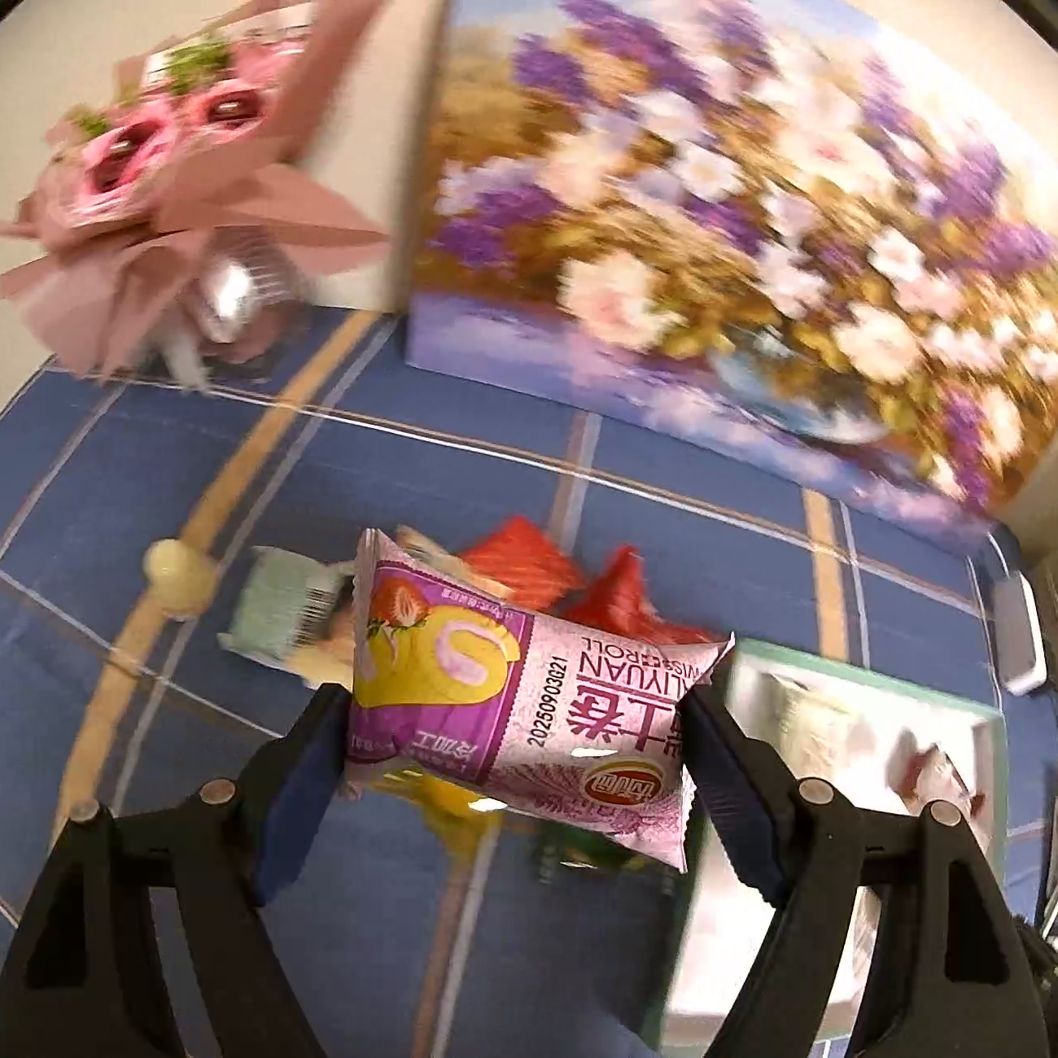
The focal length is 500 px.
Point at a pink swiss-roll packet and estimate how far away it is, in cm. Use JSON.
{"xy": [514, 701], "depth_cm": 9.7}
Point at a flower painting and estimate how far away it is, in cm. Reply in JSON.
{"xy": [758, 245], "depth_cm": 25.7}
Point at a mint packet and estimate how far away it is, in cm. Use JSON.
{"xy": [278, 607], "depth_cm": 24.1}
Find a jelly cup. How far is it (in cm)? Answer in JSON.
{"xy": [177, 574], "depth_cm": 23.9}
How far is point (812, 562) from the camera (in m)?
0.332
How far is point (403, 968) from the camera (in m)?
0.175
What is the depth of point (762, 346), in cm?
30.7
